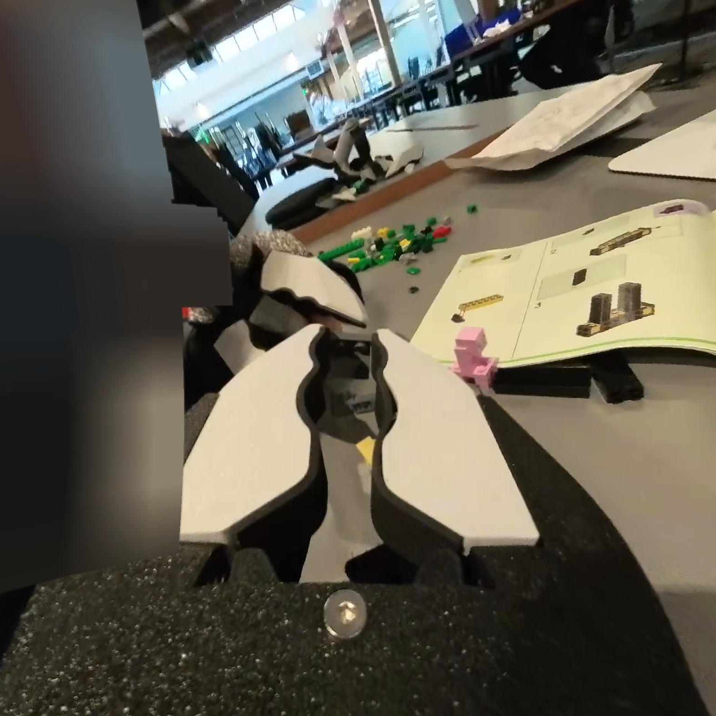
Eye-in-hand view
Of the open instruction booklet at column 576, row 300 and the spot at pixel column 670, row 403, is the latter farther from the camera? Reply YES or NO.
NO.

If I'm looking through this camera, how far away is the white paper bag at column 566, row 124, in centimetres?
Estimated at 46.3 cm.

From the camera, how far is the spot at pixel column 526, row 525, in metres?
Estimated at 0.065 m.

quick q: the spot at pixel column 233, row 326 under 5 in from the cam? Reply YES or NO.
NO.

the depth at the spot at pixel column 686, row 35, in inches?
It's roughly 107.3 in from the lens.

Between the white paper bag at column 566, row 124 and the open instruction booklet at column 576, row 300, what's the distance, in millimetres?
approx 347 mm

